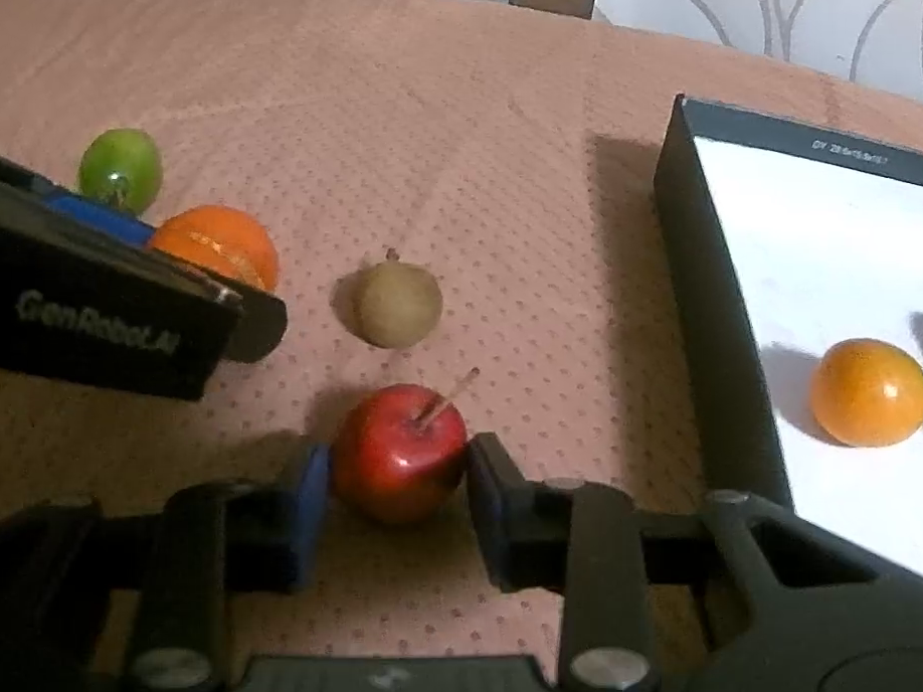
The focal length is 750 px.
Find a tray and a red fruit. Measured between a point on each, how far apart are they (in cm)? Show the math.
Tray: pixel (802, 239), depth ≈ 26.7 cm
Red fruit: pixel (394, 462), depth ≈ 13.6 cm
Difference in the image plane ≈ 17.0 cm
Depth difference = 26.7 − 13.6 = 13.1 cm
Straight-line distance = √(difference in the image plane² + depth difference²) = √(17.0² + 13.1²) = 21.5 cm
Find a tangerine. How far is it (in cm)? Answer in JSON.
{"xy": [870, 389], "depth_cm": 17.3}
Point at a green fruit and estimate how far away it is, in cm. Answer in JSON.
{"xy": [121, 167], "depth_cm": 23.7}
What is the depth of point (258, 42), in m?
0.361
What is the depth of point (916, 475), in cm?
18.1
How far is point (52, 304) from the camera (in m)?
0.095
